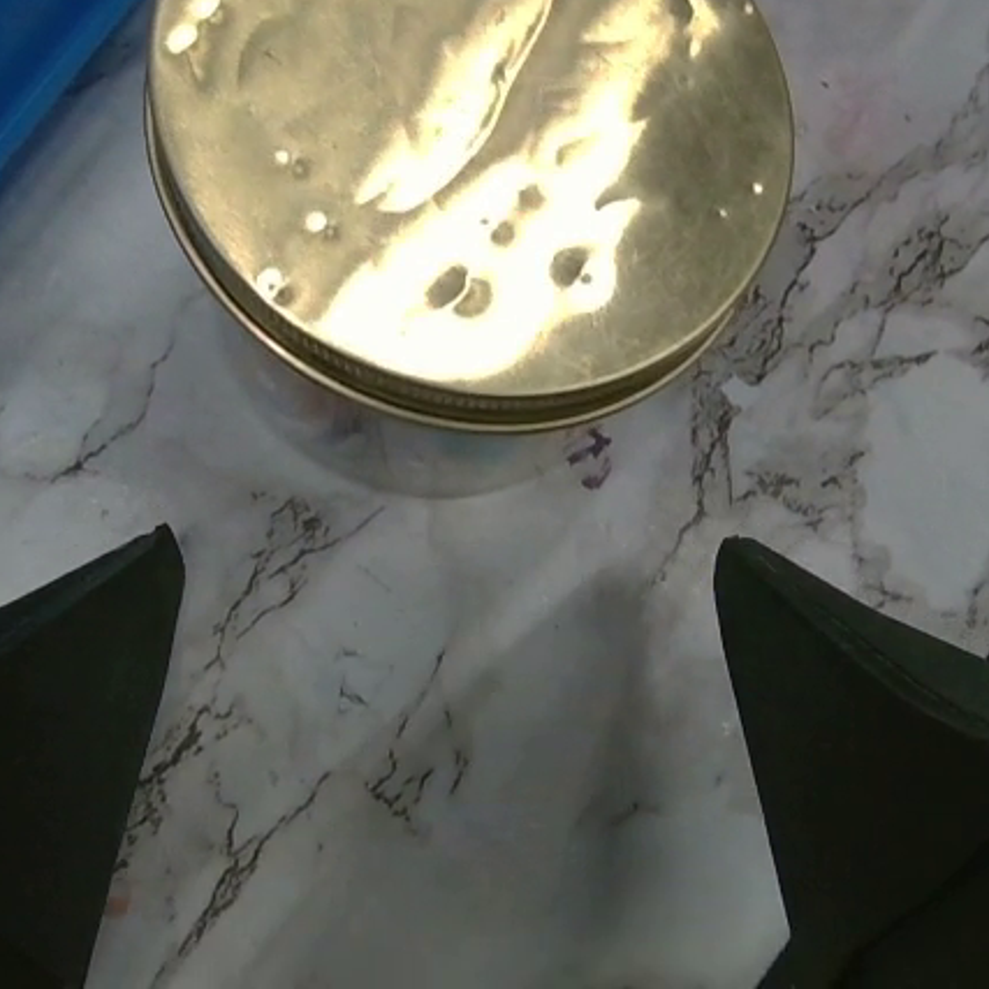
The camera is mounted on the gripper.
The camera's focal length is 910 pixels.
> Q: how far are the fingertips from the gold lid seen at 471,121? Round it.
About 0.07 meters
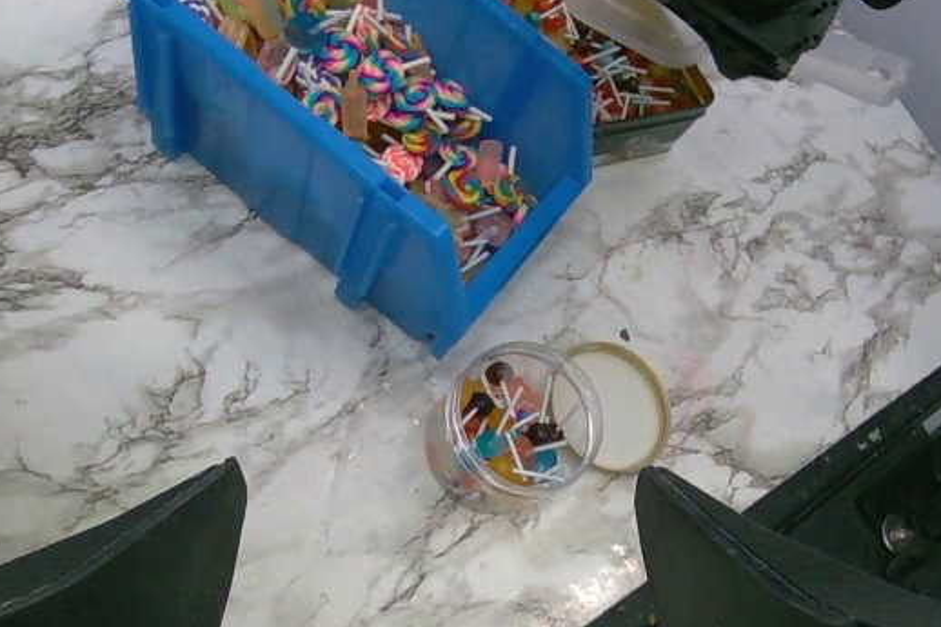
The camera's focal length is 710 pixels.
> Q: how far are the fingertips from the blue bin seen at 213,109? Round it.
About 0.29 meters
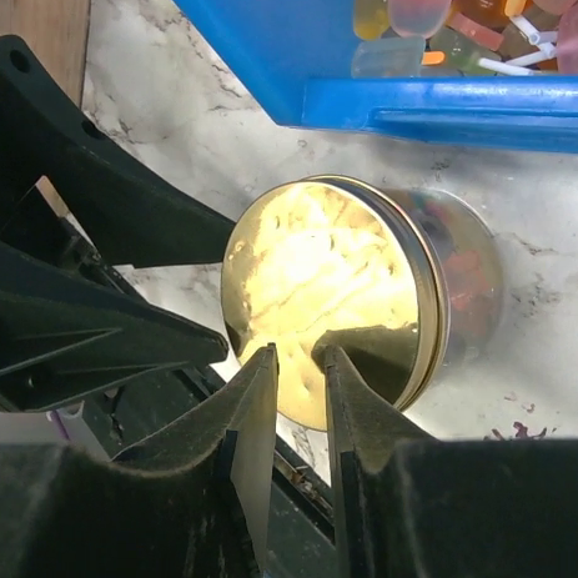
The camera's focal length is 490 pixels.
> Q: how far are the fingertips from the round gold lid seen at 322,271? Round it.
About 0.03 meters
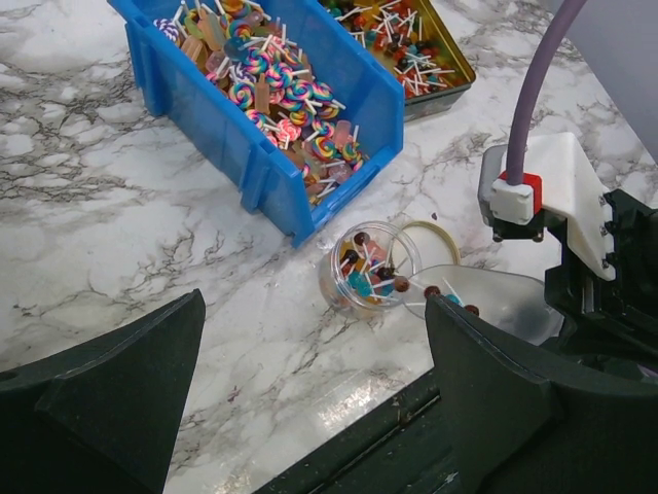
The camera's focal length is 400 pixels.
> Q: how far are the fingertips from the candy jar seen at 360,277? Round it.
About 0.23 meters
